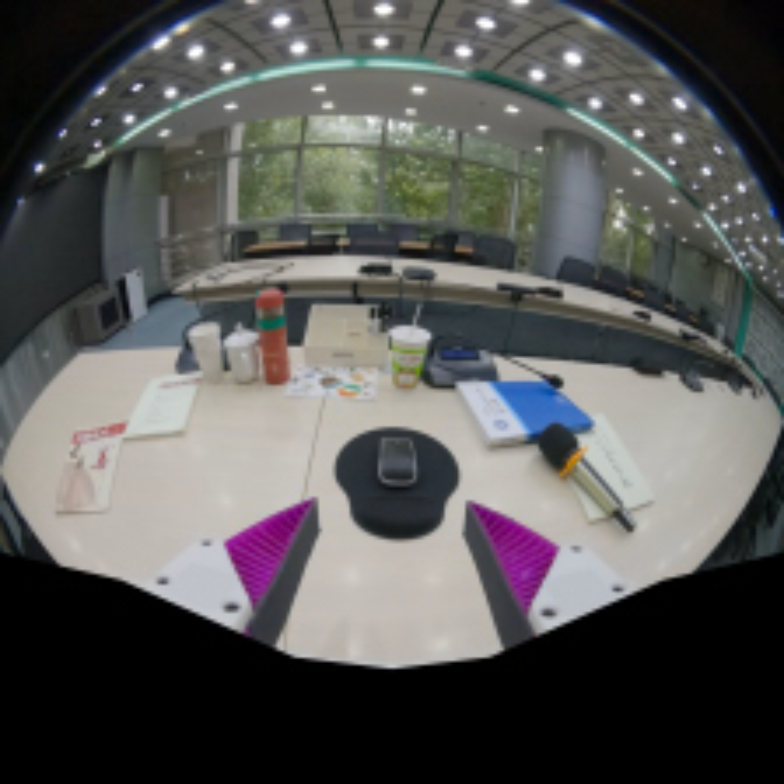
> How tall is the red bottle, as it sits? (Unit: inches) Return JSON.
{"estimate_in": 8.6}
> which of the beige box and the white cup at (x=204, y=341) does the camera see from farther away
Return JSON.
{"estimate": "beige box"}
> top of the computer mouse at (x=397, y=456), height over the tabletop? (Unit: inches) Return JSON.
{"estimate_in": 1.0}
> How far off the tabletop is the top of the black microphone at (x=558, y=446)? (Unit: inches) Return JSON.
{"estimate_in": 2.6}
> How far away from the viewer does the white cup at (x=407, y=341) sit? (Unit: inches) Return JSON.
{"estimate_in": 25.4}
